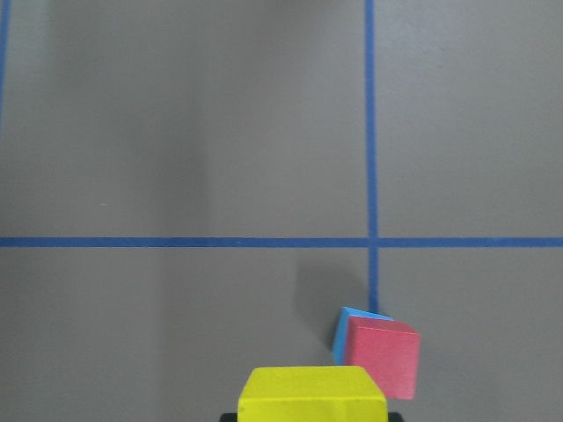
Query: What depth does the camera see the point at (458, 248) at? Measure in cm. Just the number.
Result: 41.3
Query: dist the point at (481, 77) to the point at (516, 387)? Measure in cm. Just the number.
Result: 31.5
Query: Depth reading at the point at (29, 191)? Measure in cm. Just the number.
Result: 42.4
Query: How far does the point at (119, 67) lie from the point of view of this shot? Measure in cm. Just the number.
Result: 43.3
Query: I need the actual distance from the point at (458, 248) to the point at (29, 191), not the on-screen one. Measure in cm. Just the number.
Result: 44.6
